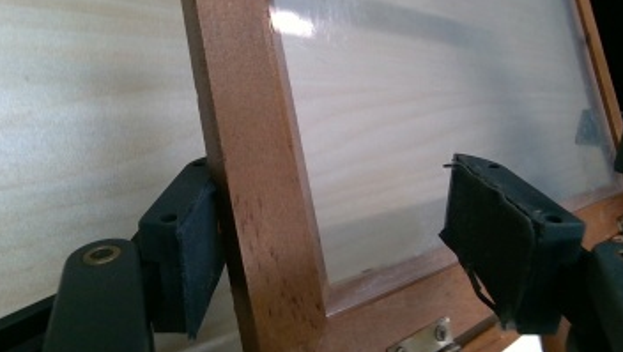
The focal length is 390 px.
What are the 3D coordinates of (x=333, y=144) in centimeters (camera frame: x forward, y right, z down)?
(17.2, 1.0, -1.4)

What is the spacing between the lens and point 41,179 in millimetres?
105

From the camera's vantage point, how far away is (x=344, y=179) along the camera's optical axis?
0.553 feet

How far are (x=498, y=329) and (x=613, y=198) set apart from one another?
16.2cm

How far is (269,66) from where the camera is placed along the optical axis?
0.082 m

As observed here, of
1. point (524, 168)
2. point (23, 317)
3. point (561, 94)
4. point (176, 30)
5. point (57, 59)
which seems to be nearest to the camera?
point (23, 317)

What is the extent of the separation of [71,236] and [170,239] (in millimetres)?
57

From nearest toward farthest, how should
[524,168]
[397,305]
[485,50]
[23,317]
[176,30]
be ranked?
[23,317] < [397,305] < [176,30] < [524,168] < [485,50]

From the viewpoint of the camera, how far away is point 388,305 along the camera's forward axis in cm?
8.3

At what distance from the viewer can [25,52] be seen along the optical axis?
0.112 meters

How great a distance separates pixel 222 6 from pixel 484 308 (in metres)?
0.095

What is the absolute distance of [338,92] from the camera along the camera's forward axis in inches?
7.26

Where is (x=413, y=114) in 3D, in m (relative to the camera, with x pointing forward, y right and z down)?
(0.214, 0.057, -0.035)

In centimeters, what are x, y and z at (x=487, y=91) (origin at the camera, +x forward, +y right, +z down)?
(27.6, 12.8, -6.2)

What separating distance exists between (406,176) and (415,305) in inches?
4.46

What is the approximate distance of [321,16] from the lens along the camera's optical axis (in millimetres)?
195

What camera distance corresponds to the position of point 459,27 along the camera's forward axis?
28.4cm

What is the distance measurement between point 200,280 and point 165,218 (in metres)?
0.015

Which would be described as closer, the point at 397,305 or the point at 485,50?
the point at 397,305

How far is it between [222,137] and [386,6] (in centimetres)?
19.8

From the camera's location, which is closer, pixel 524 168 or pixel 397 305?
pixel 397 305

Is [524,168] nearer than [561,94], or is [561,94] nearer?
[524,168]

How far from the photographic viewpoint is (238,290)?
74 mm
